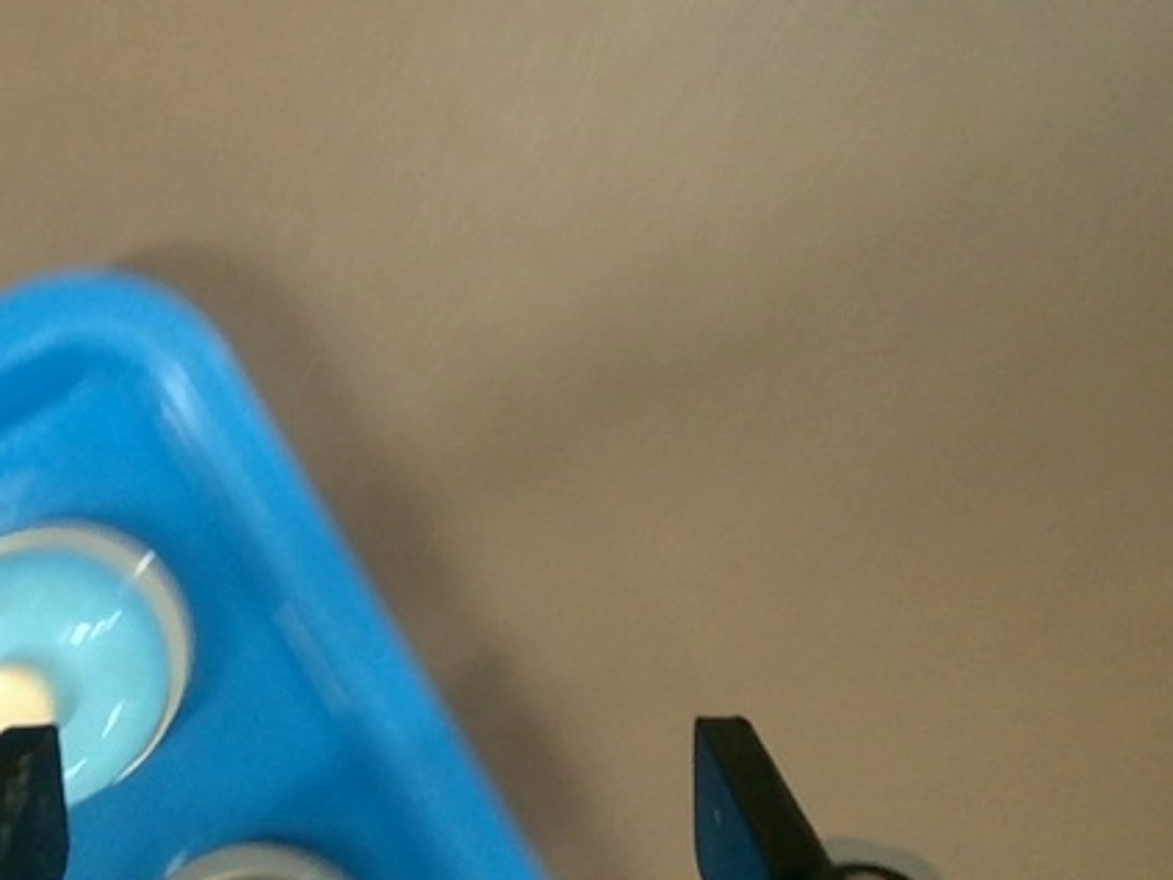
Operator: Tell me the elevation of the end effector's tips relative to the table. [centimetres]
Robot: 10.7 centimeters
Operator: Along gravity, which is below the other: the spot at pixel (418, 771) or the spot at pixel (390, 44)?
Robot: the spot at pixel (390, 44)
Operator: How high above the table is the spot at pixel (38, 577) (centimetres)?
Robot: 3.4 centimeters
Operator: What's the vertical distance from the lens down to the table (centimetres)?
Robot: 26.9 centimeters
